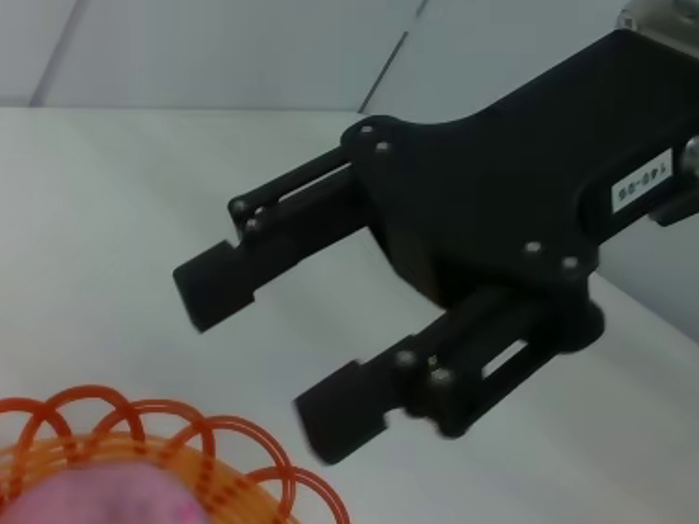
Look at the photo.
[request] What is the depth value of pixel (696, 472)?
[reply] 626mm
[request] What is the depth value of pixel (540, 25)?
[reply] 853mm
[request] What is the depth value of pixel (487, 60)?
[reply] 876mm
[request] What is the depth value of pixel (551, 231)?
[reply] 255mm
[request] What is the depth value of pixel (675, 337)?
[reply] 819mm
